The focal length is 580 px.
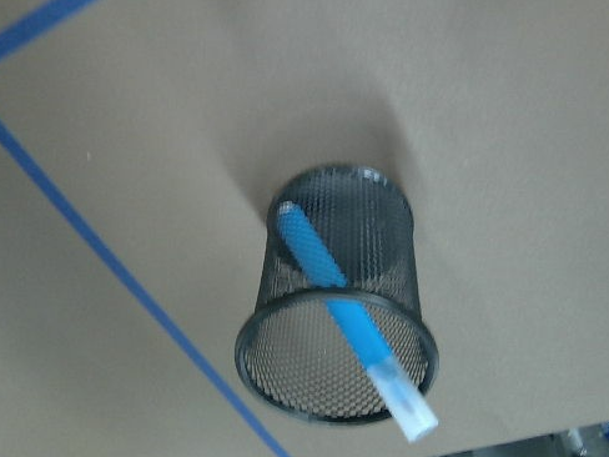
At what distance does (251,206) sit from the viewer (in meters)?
0.326

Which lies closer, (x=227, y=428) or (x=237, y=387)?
(x=237, y=387)

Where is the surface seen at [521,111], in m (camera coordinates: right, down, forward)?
(0.105, -0.057, 0.283)

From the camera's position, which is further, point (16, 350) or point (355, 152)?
point (16, 350)

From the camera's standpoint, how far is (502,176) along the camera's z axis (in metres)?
0.306

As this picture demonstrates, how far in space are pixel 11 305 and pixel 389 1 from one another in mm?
312

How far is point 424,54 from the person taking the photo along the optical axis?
26.8 centimetres

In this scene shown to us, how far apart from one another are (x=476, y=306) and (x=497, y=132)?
0.123m

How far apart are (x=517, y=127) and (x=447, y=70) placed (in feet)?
0.158

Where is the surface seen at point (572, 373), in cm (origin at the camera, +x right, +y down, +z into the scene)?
(18.3, 10.0, 39.8)

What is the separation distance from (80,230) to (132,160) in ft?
0.212

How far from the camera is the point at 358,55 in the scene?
0.270m

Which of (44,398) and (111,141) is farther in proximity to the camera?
(44,398)

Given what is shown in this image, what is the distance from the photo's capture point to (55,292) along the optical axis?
1.238 feet

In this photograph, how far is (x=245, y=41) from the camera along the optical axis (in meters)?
0.268

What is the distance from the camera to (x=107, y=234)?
344mm

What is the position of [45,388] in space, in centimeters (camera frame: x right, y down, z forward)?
(-20.3, 12.6, 44.3)

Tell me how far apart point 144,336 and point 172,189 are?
0.130 m

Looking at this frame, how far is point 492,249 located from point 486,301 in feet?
0.140

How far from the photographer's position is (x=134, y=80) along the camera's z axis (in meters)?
0.283

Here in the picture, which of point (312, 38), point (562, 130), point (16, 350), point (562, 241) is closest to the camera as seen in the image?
point (312, 38)

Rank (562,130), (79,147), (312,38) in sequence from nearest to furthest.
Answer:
(312,38) → (562,130) → (79,147)

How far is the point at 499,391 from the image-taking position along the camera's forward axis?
41.3 cm
